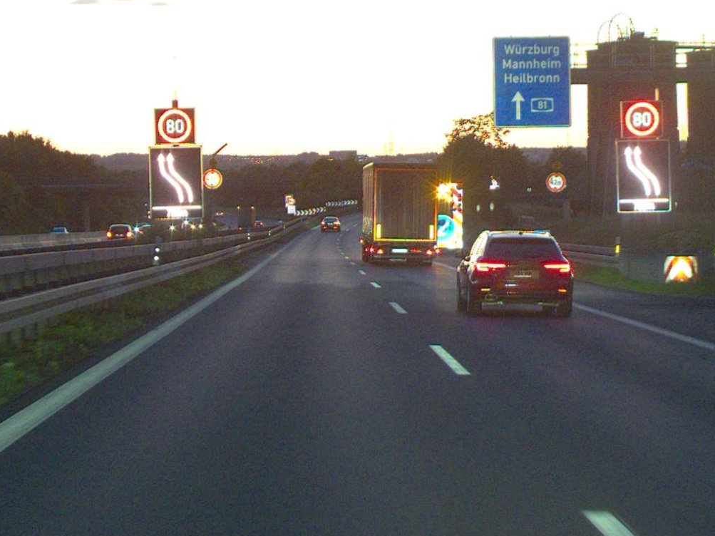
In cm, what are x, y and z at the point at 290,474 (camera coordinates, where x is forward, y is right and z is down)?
(1468, -40, 123)

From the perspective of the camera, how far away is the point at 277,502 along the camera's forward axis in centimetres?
1325

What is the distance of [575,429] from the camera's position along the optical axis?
17.9 m

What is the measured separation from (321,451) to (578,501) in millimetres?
3272

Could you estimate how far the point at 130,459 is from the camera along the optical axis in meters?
15.7

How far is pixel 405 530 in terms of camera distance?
1202 centimetres

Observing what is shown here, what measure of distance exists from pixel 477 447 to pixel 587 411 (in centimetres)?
325

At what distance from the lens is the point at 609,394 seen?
71.1ft

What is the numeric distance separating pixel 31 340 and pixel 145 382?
188 inches

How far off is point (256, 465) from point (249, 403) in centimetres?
504

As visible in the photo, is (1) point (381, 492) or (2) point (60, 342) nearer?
(1) point (381, 492)

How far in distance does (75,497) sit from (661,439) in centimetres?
547

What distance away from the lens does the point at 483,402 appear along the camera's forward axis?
67.4ft

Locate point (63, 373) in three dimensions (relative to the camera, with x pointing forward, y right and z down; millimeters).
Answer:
(24070, -2903, 1028)

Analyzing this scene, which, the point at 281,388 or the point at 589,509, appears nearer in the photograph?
the point at 589,509

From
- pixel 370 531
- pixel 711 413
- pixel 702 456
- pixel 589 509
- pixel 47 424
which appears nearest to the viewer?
pixel 370 531

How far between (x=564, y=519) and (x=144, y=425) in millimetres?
6398

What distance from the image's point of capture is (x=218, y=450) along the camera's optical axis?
16.1 meters

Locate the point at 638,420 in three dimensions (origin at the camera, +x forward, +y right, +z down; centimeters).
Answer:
(1914, 220, 118)

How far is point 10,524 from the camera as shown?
12.4 meters

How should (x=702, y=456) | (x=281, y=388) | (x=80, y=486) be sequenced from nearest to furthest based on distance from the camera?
1. (x=80, y=486)
2. (x=702, y=456)
3. (x=281, y=388)

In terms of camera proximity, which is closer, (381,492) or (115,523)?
(115,523)

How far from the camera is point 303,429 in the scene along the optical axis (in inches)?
703
